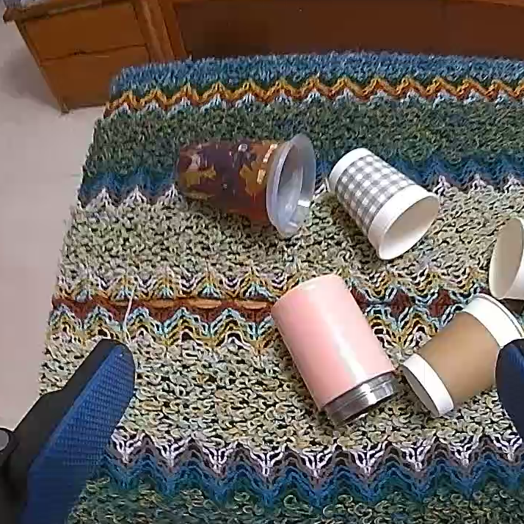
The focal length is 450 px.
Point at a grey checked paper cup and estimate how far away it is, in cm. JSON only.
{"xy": [380, 202], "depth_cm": 35.7}
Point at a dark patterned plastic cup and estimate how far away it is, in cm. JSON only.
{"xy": [245, 182], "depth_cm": 36.6}
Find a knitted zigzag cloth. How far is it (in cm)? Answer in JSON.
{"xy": [309, 518], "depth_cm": 28.8}
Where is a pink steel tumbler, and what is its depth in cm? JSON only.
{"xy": [332, 345], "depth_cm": 30.1}
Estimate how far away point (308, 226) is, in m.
0.415
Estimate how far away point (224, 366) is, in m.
0.350
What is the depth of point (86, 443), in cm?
8.0
